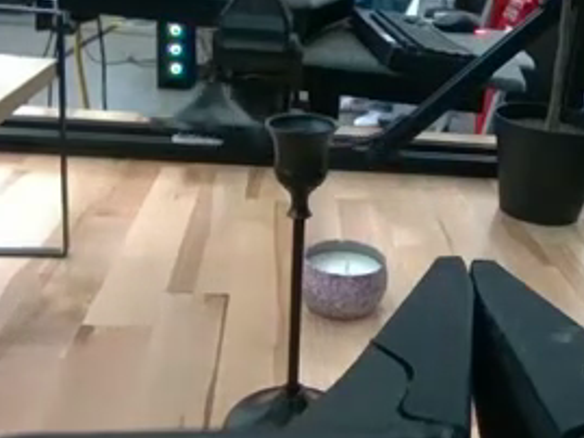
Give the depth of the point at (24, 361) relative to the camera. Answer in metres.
In camera coordinates, the point at (24, 361) has a depth of 0.51 metres.
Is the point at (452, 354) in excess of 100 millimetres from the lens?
Nope
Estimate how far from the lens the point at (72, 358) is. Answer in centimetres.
The point at (72, 358) is at a depth of 51 centimetres.
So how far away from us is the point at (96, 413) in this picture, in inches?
The distance from the camera to the point at (96, 413) is 18 inches.
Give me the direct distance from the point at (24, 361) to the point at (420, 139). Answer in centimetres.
Taking depth into account, the point at (24, 361) and the point at (420, 139) are 64 centimetres apart.
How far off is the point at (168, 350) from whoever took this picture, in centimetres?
The point at (168, 350) has a depth from the camera of 53 centimetres.
